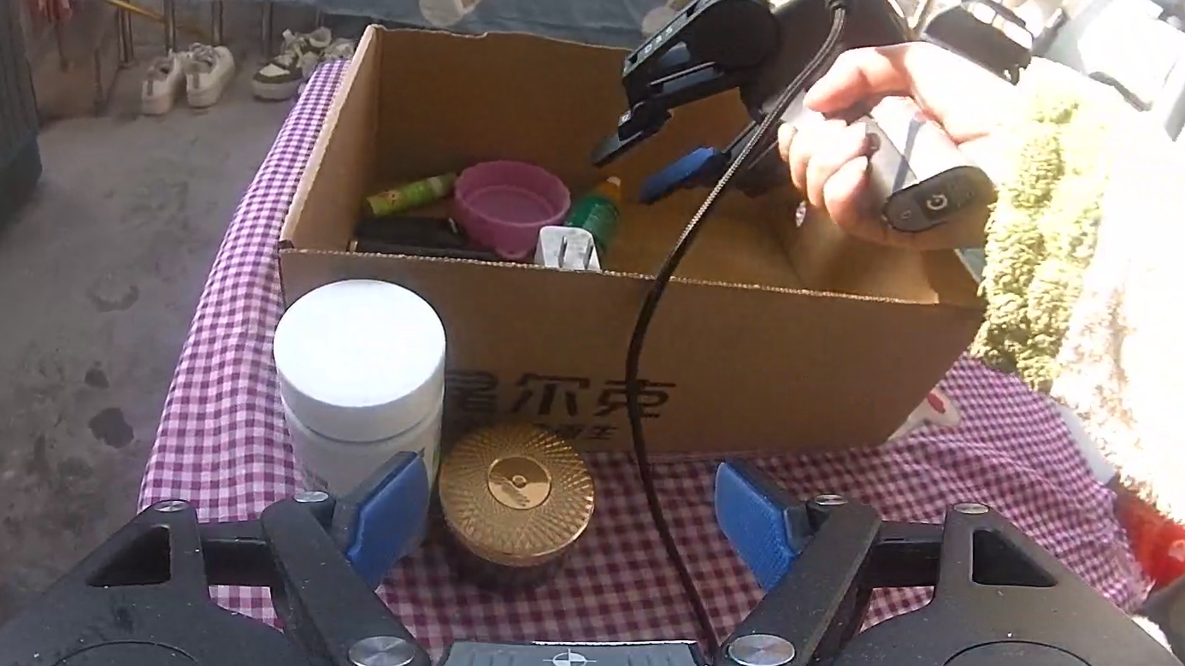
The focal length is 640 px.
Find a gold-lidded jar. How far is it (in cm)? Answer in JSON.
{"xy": [515, 493], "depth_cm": 21.3}
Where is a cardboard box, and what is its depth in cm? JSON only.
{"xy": [742, 369], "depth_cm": 24.9}
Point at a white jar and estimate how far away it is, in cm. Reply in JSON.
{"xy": [362, 382], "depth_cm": 16.0}
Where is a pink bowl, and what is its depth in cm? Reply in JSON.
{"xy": [511, 203], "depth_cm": 38.1}
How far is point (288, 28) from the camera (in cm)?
137.1
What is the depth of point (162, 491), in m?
0.22
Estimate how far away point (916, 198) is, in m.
0.19
